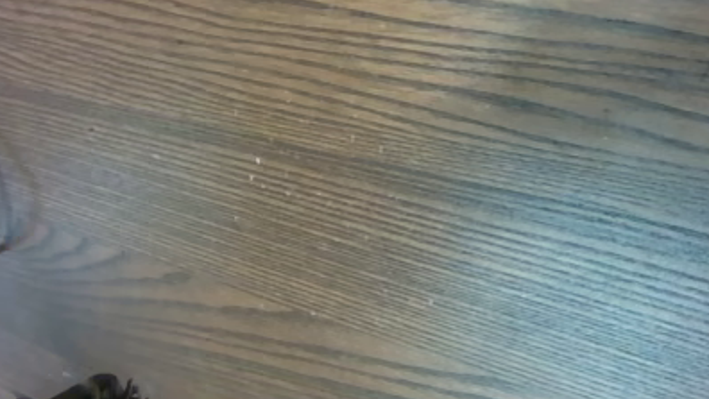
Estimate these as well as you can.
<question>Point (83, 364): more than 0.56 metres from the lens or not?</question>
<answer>no</answer>
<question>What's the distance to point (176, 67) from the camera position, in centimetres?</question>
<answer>26.8 centimetres</answer>
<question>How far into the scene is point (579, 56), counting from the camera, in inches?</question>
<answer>6.8 inches</answer>
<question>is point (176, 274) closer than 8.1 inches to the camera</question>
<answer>no</answer>
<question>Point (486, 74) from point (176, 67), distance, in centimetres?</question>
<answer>14.4 centimetres</answer>
